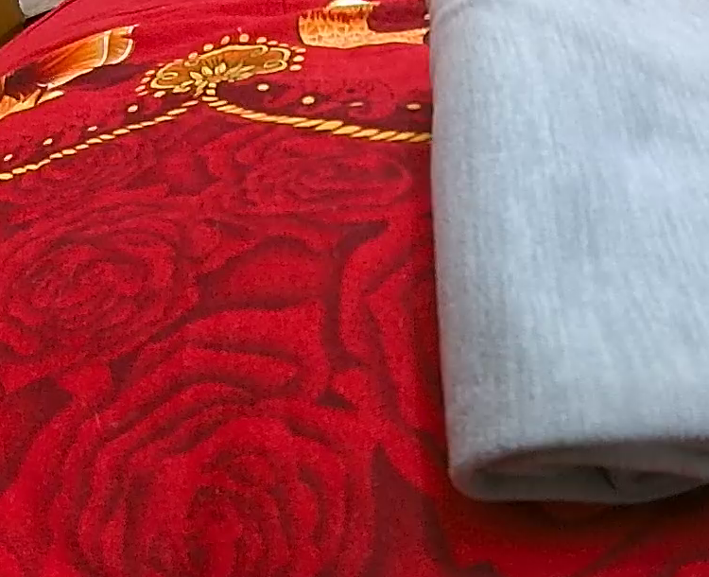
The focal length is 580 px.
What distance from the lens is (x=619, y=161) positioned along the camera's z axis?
4.74 inches

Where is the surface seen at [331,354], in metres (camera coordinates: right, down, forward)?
(-0.005, 0.015, 0.129)

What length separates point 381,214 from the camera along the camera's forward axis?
0.164 m

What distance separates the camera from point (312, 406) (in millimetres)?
120

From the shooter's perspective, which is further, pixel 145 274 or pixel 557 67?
pixel 145 274

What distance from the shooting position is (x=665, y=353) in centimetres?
8.4

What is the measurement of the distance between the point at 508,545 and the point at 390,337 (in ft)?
0.176

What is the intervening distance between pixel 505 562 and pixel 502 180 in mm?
73

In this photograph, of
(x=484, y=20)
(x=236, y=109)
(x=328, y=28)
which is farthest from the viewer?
(x=328, y=28)

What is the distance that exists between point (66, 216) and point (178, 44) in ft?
0.525

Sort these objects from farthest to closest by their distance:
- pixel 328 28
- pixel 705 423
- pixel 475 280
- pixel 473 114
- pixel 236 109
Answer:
1. pixel 328 28
2. pixel 236 109
3. pixel 473 114
4. pixel 475 280
5. pixel 705 423

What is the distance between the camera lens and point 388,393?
0.394ft

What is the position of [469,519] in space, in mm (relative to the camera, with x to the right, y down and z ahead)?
(21, 42, 99)

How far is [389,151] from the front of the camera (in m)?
0.191

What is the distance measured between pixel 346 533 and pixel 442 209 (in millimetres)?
66

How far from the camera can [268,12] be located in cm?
32.5

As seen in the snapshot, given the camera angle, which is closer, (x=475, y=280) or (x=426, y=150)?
(x=475, y=280)

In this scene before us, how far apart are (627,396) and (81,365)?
126 millimetres

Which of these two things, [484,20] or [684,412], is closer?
[684,412]

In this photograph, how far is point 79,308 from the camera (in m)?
0.152

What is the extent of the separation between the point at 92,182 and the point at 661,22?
21.3cm

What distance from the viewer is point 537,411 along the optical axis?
7.9 centimetres

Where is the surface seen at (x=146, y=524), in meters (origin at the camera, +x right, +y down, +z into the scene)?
(-0.044, 0.045, 0.105)
